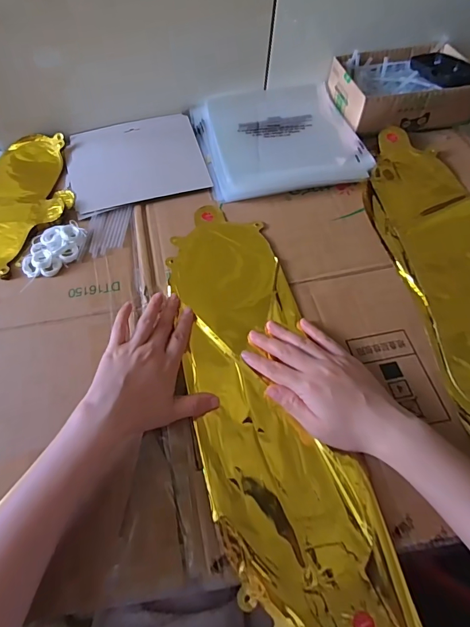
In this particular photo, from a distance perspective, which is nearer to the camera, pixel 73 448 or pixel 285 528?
pixel 73 448

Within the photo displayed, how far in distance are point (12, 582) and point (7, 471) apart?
11.3 cm

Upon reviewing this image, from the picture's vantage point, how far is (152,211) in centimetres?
53.1

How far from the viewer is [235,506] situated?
409mm

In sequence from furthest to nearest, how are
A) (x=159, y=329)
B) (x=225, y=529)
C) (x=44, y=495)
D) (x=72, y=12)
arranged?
(x=72, y=12), (x=159, y=329), (x=225, y=529), (x=44, y=495)

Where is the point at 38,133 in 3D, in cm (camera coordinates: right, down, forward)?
(-33.2, -30.0, 58.0)

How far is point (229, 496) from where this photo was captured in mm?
411

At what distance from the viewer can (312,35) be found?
0.676 m

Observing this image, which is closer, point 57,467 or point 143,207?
point 57,467

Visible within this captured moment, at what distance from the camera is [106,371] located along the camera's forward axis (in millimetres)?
401

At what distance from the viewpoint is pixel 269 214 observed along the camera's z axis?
1.772 feet

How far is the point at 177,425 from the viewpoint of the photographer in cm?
43.1

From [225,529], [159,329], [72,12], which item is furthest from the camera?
[72,12]

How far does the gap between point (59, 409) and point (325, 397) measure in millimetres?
261

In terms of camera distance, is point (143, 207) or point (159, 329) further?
point (143, 207)

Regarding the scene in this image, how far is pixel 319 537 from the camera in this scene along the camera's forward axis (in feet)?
1.333

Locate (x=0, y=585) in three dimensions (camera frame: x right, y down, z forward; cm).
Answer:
(-16.3, 18.0, 30.2)

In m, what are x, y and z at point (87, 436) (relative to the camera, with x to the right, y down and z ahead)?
(-0.128, 0.100, 0.356)

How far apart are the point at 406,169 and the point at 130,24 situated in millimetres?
486

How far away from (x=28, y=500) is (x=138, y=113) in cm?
59.7

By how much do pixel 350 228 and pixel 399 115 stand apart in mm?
210

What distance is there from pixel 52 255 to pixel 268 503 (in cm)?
35.6

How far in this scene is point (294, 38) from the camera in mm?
677
